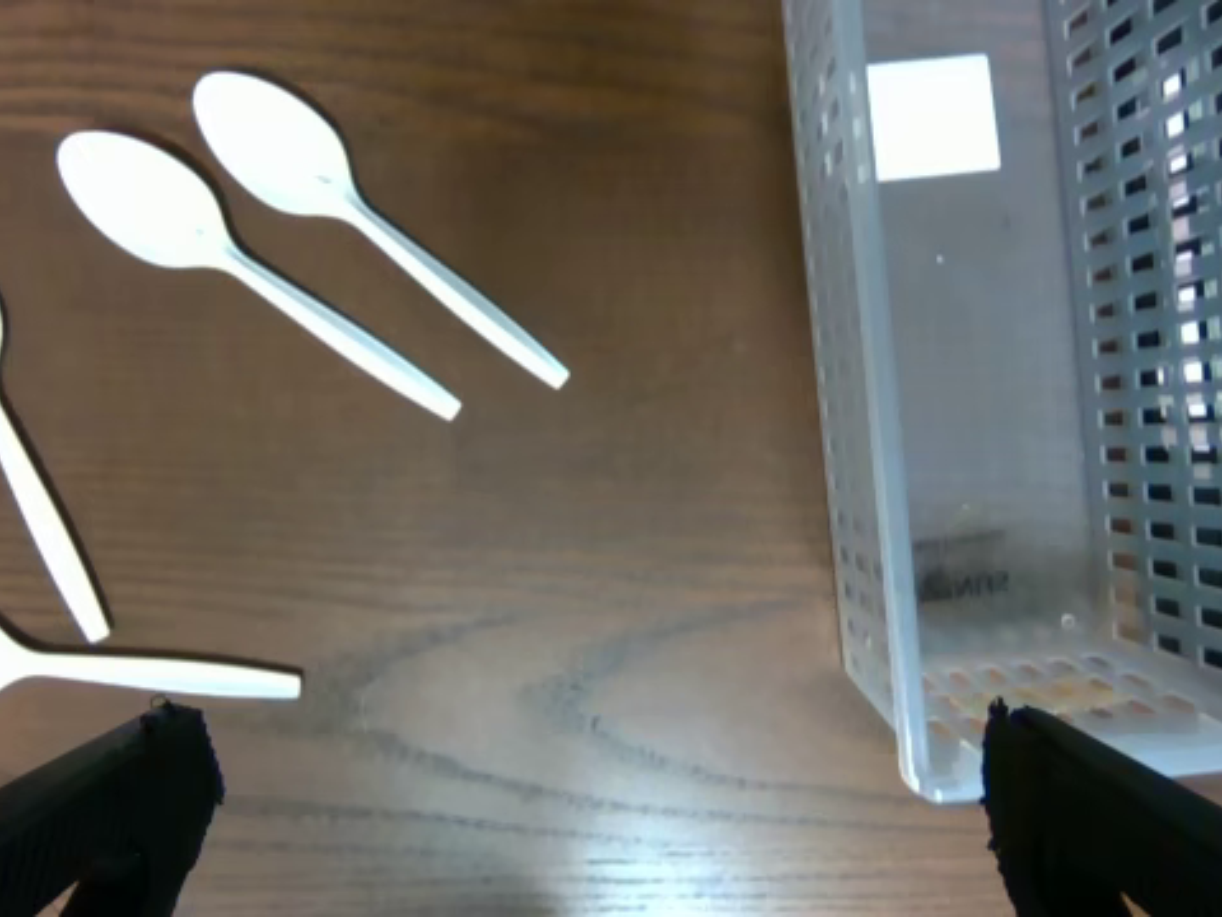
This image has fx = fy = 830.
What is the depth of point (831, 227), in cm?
26.9
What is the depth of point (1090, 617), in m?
0.322
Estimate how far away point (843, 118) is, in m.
0.241
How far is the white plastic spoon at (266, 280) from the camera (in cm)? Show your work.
True size ≈ 17.6 cm
Edge pixels: (61, 144), (457, 408)
Size in pixels = √((457 - 61)² + (408 - 144)²) = 476 px
Distance = focal length × true size / size in pixels = 830 × 17.6 / 476 = 30.7 cm
